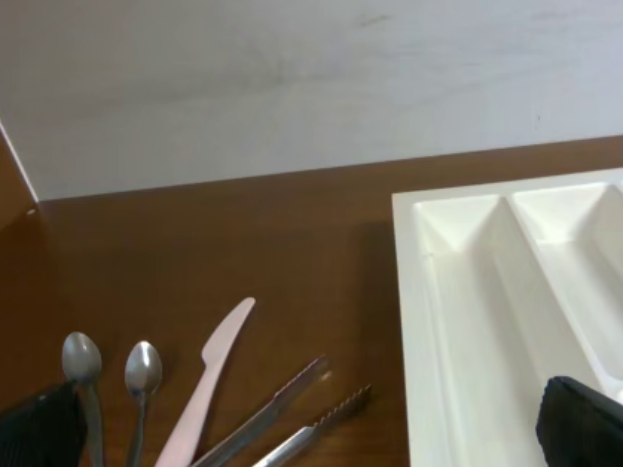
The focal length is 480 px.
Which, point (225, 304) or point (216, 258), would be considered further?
point (216, 258)

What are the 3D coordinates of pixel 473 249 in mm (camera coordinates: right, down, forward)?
(137, 13, 407)

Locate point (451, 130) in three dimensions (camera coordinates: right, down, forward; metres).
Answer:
(0.172, -0.127, 0.592)

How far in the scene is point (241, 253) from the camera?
486 mm

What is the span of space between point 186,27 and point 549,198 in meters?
0.451

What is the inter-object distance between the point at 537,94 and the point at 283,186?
1.049ft

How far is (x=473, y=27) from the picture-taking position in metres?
0.535

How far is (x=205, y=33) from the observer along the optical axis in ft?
1.903

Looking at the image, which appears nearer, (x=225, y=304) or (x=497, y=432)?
(x=497, y=432)

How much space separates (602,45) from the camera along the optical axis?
52.3cm

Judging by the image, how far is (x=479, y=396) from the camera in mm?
291

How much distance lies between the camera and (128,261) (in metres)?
0.513

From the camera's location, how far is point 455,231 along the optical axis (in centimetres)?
40.2

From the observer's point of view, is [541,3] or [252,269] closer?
[252,269]

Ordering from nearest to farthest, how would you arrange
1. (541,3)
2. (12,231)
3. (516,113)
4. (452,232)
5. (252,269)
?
1. (452,232)
2. (252,269)
3. (541,3)
4. (516,113)
5. (12,231)

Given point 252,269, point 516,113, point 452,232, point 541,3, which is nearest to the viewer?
point 452,232

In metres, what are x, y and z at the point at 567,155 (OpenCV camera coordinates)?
(0.289, -0.088, 0.541)

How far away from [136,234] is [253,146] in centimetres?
18.8

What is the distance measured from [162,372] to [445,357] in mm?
202

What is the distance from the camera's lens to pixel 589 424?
0.078 meters

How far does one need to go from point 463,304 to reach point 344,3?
14.52 inches

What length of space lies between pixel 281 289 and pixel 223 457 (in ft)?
0.534

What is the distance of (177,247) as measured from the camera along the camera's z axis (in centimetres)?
52.0
